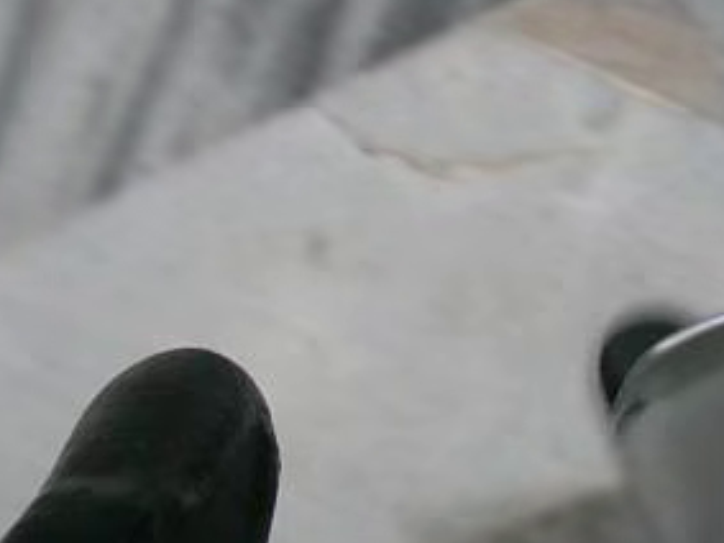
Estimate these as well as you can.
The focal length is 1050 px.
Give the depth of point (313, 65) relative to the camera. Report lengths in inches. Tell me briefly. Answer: Point (313, 65) sits 26.1 inches from the camera.
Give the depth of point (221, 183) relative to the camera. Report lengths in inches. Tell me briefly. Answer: Point (221, 183) sits 26.6 inches from the camera.
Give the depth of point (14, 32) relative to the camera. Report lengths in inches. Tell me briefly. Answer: Point (14, 32) sits 28.5 inches from the camera.
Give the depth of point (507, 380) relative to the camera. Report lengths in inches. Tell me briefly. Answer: Point (507, 380) sits 24.2 inches from the camera.
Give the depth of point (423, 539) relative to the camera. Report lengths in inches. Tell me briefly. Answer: Point (423, 539) sits 24.5 inches from the camera.
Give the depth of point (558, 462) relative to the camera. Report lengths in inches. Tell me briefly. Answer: Point (558, 462) sits 23.7 inches from the camera.
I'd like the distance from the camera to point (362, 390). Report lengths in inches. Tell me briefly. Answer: The distance between the lens and point (362, 390) is 25.2 inches.
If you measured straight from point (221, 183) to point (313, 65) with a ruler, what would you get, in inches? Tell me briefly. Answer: As the crow flies, point (221, 183) to point (313, 65) is 3.6 inches.
